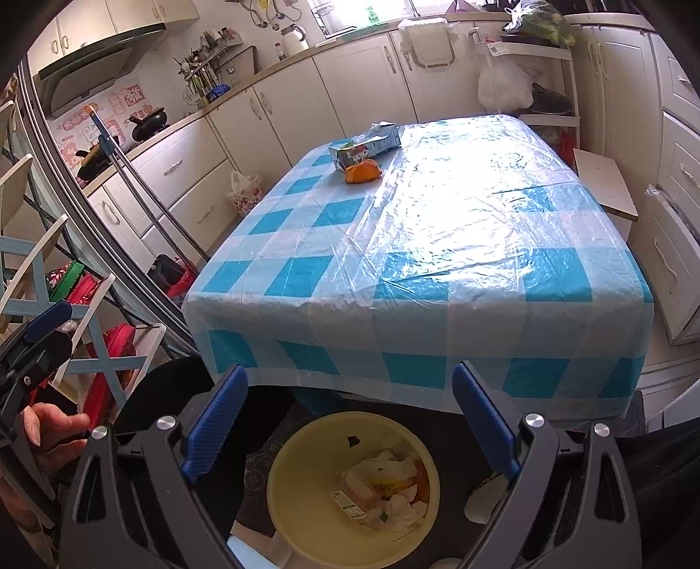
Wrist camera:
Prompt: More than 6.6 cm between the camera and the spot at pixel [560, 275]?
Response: yes

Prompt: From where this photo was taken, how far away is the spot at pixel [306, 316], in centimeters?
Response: 22.4

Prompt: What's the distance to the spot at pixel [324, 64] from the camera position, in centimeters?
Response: 89.8

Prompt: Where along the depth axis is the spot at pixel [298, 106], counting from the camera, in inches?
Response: 43.3

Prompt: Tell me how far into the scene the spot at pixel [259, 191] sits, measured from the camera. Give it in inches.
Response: 53.3

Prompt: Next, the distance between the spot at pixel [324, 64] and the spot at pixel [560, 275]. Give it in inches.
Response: 51.2

